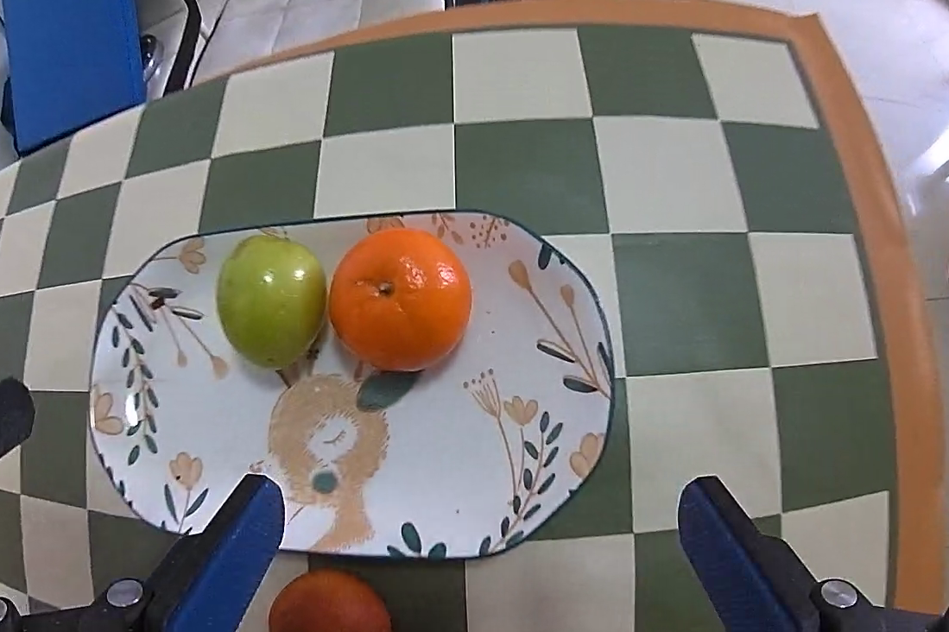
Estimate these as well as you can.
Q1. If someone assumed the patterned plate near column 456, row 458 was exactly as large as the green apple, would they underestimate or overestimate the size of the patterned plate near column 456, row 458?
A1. underestimate

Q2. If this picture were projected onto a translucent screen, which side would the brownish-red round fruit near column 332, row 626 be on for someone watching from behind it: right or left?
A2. right

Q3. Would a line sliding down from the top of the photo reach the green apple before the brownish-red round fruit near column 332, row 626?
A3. yes

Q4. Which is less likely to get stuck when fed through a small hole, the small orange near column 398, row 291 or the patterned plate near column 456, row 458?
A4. the small orange

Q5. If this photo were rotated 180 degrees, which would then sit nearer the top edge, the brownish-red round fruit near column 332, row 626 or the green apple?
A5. the brownish-red round fruit

